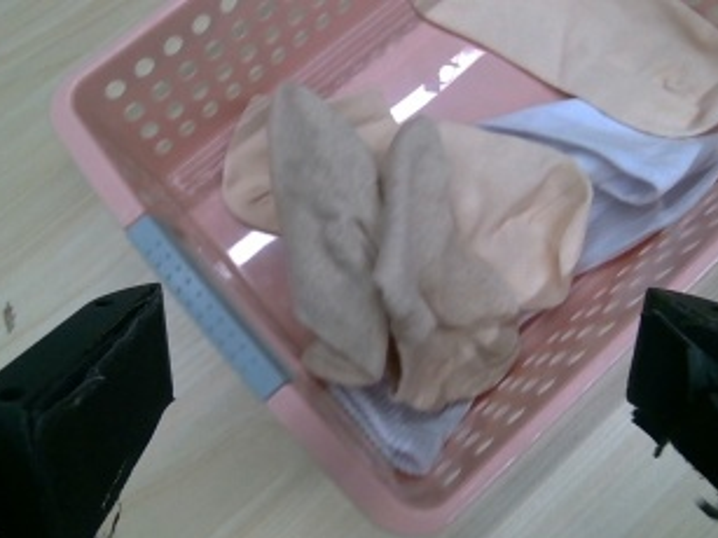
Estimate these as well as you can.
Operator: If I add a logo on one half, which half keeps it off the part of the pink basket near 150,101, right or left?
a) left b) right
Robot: b
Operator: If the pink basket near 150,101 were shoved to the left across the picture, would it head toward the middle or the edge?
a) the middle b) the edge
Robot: b
